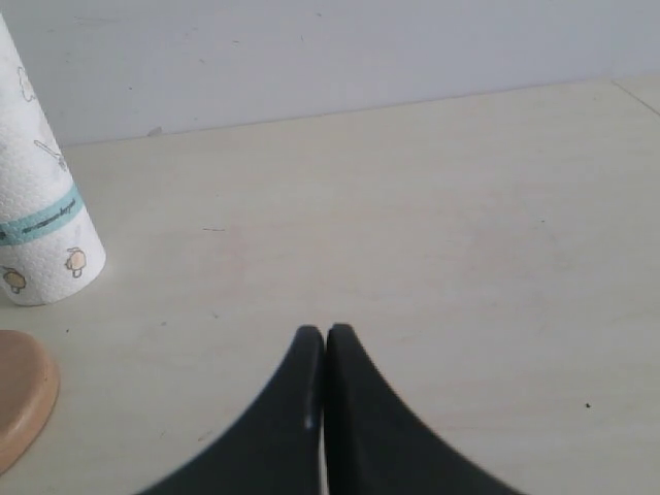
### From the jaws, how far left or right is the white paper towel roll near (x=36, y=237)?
Left: 21.8 cm

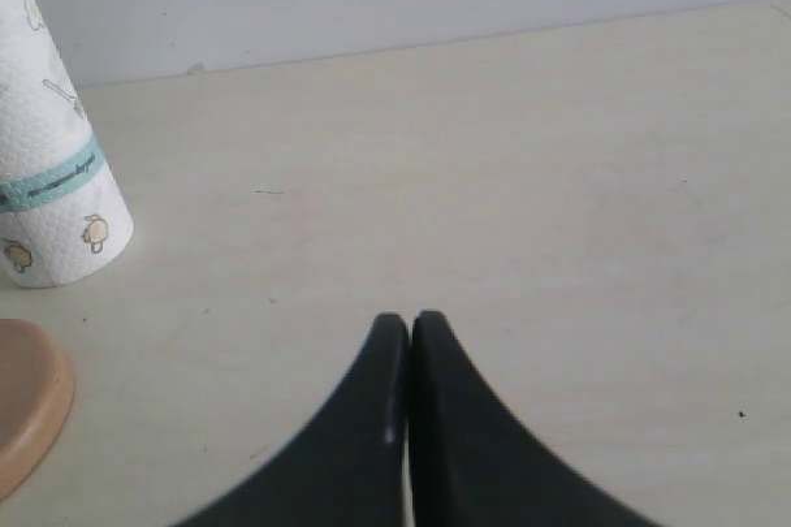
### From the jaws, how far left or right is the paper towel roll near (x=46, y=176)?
Left: 21.5 cm

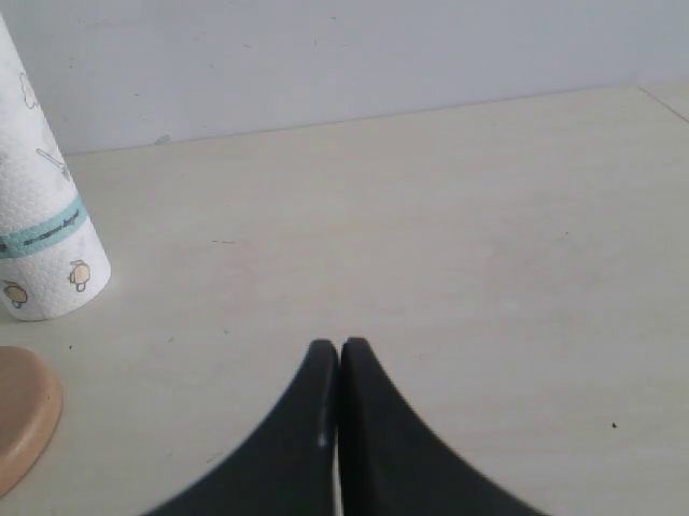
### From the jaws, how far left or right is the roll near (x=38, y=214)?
Left: 21.3 cm

